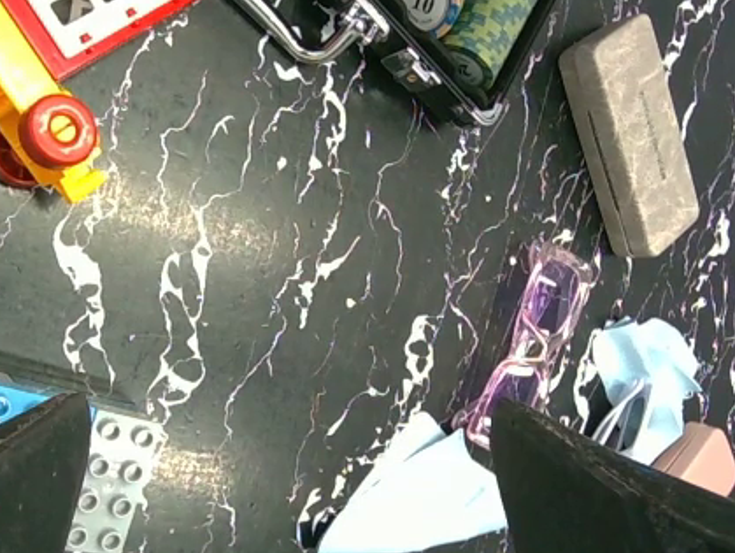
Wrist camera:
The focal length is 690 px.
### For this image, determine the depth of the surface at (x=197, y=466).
35.5 centimetres

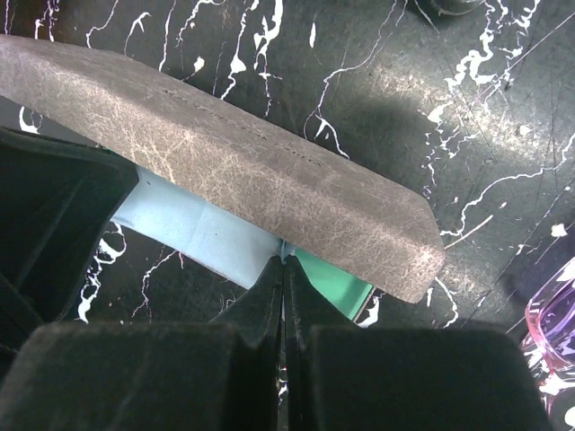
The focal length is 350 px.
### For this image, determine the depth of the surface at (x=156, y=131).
10.2 centimetres

